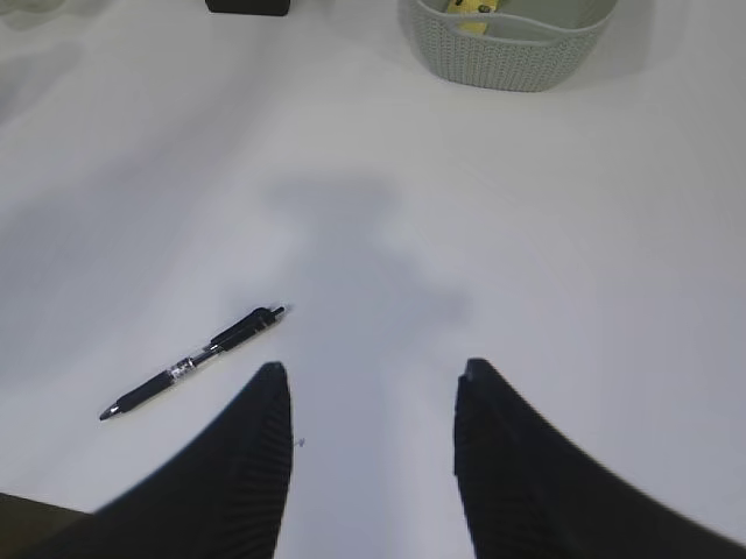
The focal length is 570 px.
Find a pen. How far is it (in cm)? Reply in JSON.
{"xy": [262, 317], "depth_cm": 42.2}
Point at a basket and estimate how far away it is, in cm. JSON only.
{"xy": [534, 41], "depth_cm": 39.9}
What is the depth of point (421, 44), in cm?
45.9
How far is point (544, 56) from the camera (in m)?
0.415
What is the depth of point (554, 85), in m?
0.469
